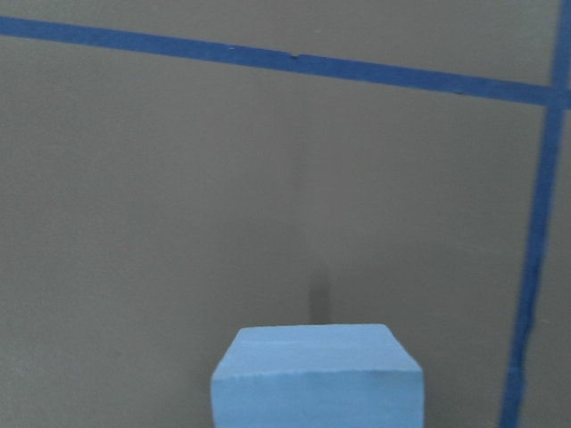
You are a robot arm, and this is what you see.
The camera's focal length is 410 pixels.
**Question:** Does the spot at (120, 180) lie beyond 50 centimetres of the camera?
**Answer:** No.

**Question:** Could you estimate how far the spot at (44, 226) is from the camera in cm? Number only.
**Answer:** 21.5

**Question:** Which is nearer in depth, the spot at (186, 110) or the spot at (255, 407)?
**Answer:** spot at (255, 407)

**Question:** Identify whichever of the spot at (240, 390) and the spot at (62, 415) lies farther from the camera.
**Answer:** spot at (62, 415)

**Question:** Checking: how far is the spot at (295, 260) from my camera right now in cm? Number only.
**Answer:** 20.9

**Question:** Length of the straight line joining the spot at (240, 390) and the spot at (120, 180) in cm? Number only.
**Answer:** 13.5

